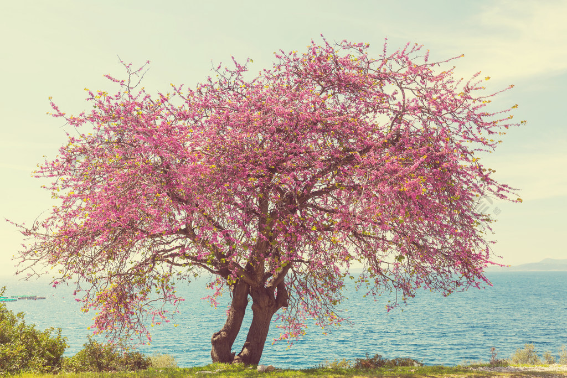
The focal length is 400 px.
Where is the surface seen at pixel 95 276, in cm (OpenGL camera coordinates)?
(-677, -317, -1442)

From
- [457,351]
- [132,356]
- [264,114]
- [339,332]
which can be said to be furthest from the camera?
[339,332]

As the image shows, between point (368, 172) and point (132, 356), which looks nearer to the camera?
point (368, 172)

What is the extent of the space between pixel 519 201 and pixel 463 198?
169cm

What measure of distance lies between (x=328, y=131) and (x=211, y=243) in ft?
18.3

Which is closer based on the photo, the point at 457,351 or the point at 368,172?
the point at 368,172

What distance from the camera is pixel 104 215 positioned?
12.6 m

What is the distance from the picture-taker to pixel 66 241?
45.2ft

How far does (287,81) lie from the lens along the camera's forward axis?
16.2 metres

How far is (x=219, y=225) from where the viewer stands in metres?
13.3

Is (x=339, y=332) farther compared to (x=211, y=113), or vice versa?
(x=339, y=332)

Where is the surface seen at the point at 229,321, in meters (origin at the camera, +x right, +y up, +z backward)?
(-2.31, -5.67, -17.17)

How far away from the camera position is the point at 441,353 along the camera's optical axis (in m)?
47.0

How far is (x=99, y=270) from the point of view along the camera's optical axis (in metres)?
14.4

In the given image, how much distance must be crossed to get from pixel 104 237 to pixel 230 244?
13.1ft

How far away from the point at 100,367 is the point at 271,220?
958 cm

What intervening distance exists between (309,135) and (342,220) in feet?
11.5

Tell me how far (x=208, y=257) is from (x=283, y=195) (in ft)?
11.3

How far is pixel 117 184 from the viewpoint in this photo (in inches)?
481

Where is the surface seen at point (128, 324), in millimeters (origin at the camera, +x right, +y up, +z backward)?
(-5589, -4899, -14469)

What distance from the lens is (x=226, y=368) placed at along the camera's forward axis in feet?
50.6

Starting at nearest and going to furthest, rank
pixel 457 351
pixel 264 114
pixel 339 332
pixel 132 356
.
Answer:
pixel 264 114 → pixel 132 356 → pixel 457 351 → pixel 339 332

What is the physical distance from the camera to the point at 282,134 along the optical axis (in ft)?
46.4
